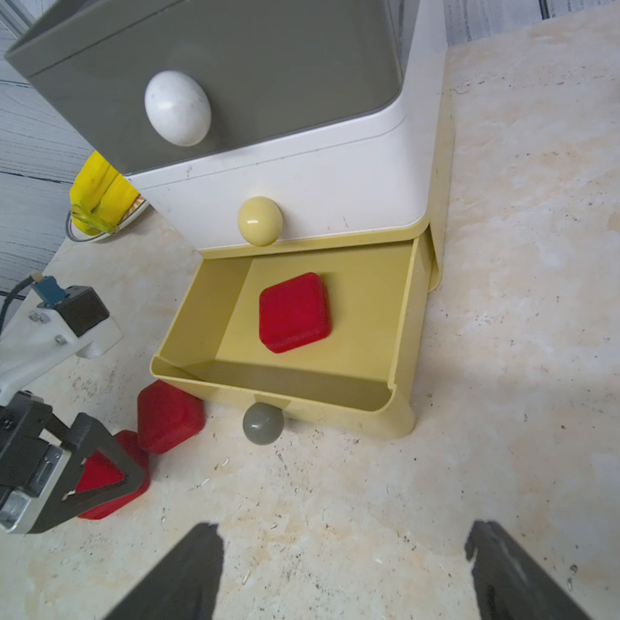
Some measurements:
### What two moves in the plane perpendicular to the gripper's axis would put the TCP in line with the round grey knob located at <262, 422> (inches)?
It's 2.3 inches to the left and 2.7 inches down.

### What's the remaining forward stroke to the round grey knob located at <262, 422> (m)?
It's 0.120 meters.

